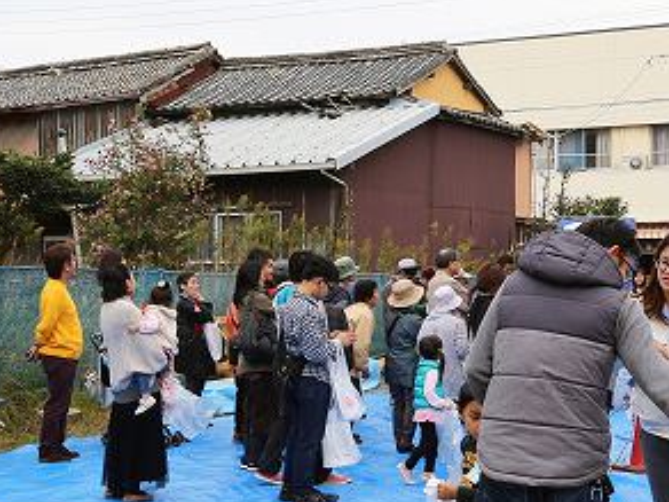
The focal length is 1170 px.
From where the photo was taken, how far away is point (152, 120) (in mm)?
24516

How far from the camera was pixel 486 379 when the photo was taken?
3.93 metres

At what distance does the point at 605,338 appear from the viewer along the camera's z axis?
362cm

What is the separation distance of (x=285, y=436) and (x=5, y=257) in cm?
909

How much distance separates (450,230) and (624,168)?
11.9m

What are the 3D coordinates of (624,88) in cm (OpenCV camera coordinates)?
(870, -488, 3466)

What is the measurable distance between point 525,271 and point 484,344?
290 millimetres

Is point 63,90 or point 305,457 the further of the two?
point 63,90

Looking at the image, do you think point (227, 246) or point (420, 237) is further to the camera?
point (420, 237)

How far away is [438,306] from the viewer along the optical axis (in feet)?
30.6

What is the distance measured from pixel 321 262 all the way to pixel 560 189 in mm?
25617

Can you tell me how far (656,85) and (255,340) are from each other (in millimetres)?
28042

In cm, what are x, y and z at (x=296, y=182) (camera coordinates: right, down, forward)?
(-64, -119, 2045)

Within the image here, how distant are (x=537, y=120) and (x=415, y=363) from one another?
1090 inches

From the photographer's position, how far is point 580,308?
3.61 metres

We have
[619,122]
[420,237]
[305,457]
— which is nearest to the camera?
[305,457]

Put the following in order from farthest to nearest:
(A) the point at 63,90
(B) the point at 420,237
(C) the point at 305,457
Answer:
(A) the point at 63,90
(B) the point at 420,237
(C) the point at 305,457

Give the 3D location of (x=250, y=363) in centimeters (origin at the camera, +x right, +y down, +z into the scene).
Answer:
(-61, 83, 868)

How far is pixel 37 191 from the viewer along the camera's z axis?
18.6 m

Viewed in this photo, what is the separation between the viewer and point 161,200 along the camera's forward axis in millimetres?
16683

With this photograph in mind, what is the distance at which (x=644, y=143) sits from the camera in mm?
33766

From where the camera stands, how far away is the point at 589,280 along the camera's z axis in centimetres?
363

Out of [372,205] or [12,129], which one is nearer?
[372,205]
